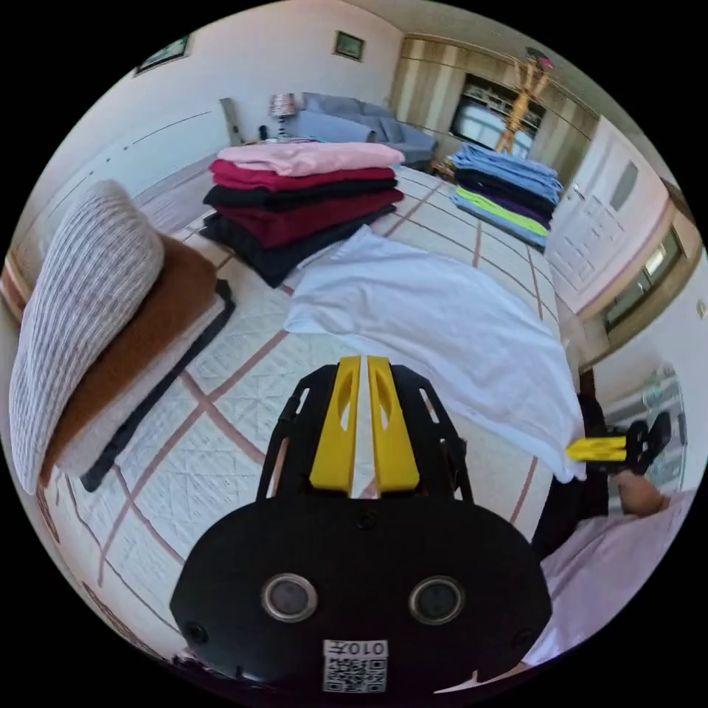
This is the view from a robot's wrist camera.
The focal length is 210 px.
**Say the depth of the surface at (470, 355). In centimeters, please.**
26.2 cm

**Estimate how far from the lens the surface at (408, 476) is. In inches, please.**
2.4 in

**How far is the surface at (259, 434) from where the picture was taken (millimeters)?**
194 mm

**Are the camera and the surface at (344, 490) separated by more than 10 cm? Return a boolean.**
false

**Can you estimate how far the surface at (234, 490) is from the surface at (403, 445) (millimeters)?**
193 mm

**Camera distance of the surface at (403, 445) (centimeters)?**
7.2 cm

